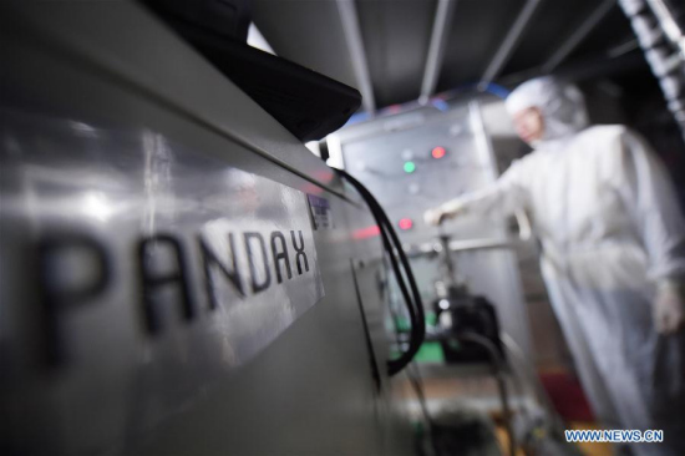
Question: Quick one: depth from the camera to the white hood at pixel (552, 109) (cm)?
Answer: 95.7 cm

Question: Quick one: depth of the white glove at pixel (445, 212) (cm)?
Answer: 83.9 cm

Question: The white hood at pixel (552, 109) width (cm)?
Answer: 23.4 cm

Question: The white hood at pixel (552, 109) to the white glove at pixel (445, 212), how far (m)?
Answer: 0.527 m

